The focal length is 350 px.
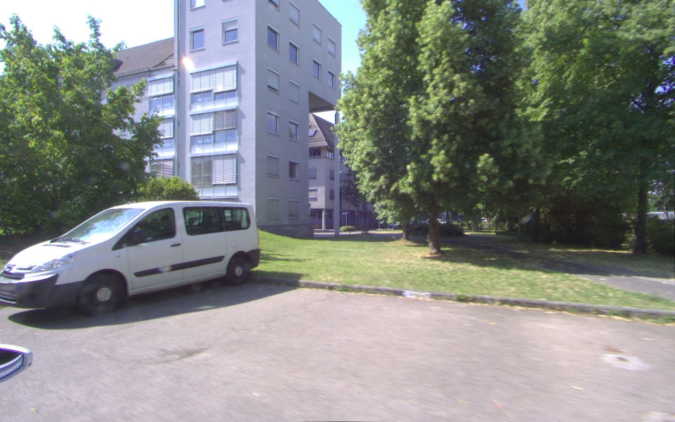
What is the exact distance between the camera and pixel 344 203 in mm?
57932

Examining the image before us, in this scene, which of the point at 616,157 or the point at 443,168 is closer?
the point at 443,168

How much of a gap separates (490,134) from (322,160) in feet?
139

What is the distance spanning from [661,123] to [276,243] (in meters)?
15.8

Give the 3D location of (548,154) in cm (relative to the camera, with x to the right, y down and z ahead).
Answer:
(739, -212, 1209)

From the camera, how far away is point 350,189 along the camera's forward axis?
5221 cm

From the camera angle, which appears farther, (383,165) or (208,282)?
(383,165)

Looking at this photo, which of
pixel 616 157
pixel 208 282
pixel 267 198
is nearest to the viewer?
pixel 208 282

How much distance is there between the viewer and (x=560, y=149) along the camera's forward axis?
12.5 meters

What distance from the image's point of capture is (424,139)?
10873 mm

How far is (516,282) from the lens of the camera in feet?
25.7

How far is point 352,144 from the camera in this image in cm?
1445

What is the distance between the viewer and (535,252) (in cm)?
1566

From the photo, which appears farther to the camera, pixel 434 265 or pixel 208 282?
pixel 434 265

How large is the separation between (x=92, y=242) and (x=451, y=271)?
8266 mm

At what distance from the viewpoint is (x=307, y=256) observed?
13.6 metres

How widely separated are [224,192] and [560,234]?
23.0 metres

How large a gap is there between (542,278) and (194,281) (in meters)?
8.22

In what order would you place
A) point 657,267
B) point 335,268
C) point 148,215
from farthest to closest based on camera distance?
point 657,267 > point 335,268 > point 148,215

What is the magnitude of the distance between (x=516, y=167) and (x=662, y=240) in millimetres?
7900

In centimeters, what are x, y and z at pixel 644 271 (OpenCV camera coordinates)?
(902, 153, 1014)

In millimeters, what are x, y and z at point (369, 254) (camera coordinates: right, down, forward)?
(1316, 1471, 14316)

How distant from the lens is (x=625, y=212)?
17355 mm
